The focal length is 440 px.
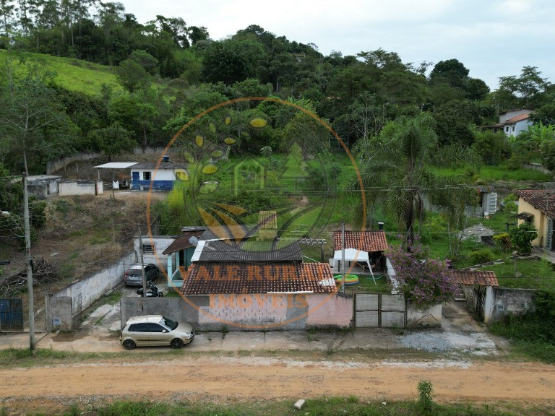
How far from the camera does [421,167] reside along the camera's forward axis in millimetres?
16712

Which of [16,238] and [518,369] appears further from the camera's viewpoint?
[16,238]

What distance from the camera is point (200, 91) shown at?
44868 millimetres

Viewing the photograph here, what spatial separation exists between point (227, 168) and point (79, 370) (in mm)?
10373

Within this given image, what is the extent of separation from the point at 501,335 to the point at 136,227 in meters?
18.6

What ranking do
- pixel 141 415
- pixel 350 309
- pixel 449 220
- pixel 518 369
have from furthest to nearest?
pixel 449 220 > pixel 350 309 > pixel 518 369 > pixel 141 415

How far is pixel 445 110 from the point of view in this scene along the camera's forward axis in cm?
4203

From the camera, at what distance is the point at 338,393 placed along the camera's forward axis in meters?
10.5

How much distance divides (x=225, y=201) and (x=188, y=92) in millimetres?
31243

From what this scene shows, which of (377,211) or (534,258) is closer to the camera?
(534,258)

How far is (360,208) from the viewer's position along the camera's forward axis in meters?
17.6

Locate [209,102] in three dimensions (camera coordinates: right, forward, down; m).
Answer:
(-6.27, 39.47, -9.68)

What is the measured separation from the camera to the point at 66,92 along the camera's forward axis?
39.5 m

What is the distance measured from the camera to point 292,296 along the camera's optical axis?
14.1m

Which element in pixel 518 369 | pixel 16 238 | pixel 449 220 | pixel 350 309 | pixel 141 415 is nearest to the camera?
pixel 141 415

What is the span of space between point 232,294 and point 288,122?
79.3 feet

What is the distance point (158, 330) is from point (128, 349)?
1.09 metres

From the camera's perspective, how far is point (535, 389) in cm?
1097

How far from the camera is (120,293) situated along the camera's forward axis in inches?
702

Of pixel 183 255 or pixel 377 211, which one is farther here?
pixel 377 211

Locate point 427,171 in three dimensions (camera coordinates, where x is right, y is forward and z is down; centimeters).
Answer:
(561, 1674, -137)

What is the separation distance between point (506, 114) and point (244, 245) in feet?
144

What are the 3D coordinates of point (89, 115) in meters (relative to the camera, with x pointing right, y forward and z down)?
(-17.57, 39.58, -8.67)
